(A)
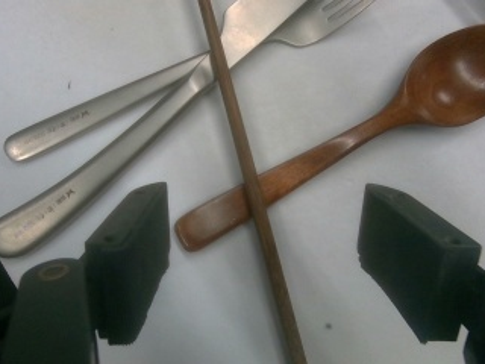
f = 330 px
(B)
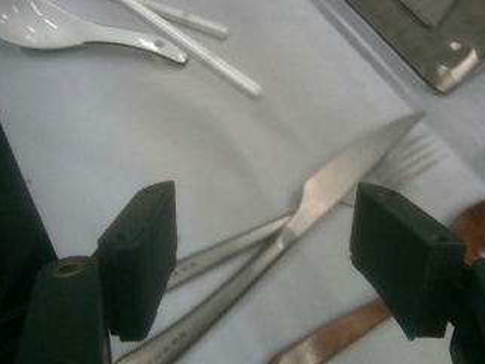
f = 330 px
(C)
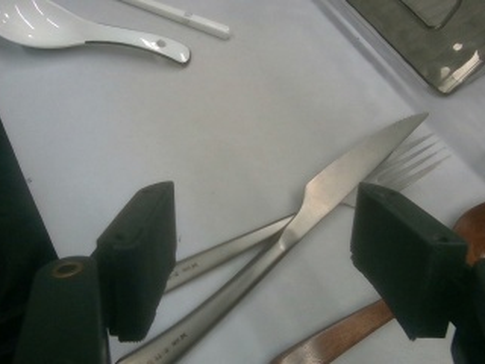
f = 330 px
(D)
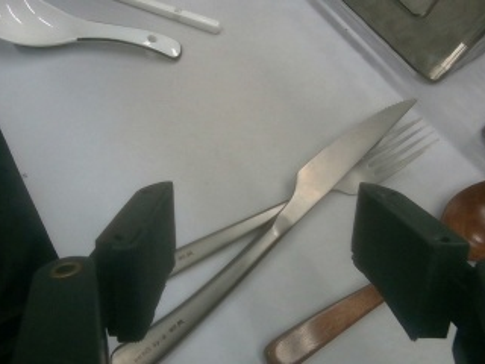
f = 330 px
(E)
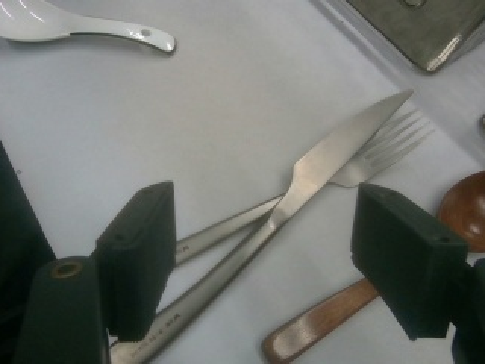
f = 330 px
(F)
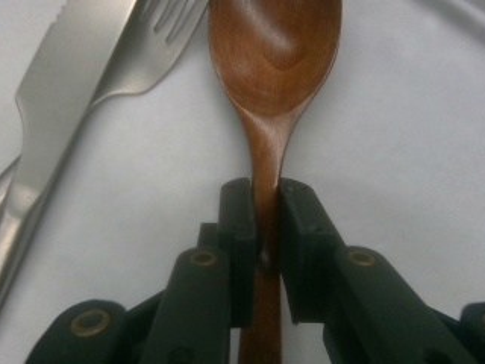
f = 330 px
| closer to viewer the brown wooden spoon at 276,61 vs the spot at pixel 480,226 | The brown wooden spoon at 276,61 |
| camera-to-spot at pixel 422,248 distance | 11.5 centimetres |
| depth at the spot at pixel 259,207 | 9.0 centimetres |
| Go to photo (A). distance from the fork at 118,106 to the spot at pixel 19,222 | 6.3 centimetres |
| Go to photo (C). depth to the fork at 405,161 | 21.2 centimetres |
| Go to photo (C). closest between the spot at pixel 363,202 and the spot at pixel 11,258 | The spot at pixel 363,202 |
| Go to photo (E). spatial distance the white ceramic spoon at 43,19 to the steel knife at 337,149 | 21.4 centimetres |
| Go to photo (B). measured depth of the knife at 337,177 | 19.4 centimetres |
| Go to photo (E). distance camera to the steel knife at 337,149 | 19.7 centimetres |
